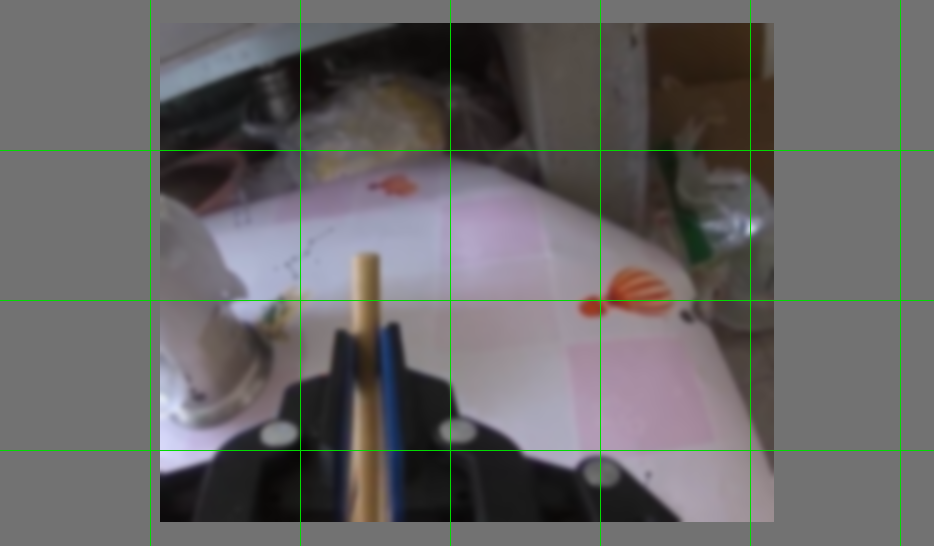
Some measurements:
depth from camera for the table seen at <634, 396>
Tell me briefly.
Around 30.3 centimetres.
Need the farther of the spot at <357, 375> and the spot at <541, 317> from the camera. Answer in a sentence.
The spot at <541, 317> is further away.
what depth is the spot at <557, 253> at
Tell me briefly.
About 41.5 centimetres.
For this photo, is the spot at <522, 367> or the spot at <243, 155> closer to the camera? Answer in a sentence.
The spot at <522, 367> is closer.
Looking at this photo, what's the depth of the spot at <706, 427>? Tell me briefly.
Somewhere near 27.7 centimetres.
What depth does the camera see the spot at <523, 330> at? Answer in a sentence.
That's 36.0 centimetres.
